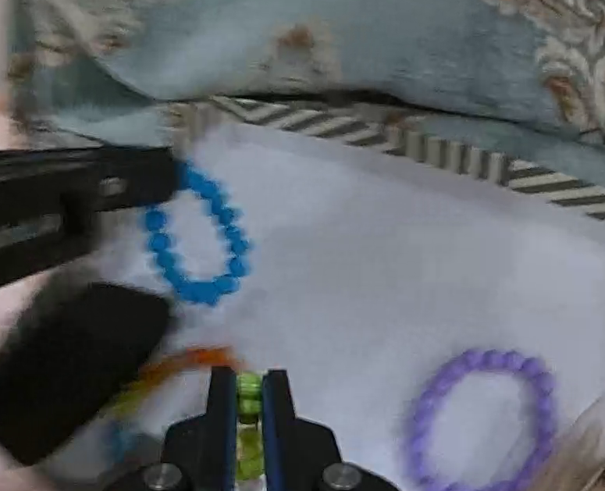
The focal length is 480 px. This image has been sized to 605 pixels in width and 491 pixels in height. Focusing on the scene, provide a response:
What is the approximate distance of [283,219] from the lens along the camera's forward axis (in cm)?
25.4

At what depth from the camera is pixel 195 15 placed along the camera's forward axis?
0.28 m

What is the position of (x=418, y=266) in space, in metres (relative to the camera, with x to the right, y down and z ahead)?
(0.056, 0.010, 0.223)

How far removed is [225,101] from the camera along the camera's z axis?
11.14 inches

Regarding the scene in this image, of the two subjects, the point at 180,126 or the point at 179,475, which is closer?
the point at 179,475

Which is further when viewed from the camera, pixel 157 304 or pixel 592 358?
pixel 157 304

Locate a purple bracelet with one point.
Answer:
(481, 428)

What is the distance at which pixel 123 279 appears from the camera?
0.25 metres

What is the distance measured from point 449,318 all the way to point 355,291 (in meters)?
0.05

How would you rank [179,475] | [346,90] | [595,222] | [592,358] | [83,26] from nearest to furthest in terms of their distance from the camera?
[179,475] → [592,358] → [595,222] → [346,90] → [83,26]

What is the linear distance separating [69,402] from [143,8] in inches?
9.83

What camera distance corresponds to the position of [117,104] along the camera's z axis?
34.2 centimetres

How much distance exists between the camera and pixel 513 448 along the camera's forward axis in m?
0.16

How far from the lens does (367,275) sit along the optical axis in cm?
22.5

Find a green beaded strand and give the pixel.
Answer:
(248, 428)

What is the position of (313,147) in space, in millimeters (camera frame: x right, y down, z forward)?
(7, -57, 273)

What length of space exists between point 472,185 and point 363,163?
62 mm

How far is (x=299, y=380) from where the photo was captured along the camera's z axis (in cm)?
19.8

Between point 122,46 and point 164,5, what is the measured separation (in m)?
0.04
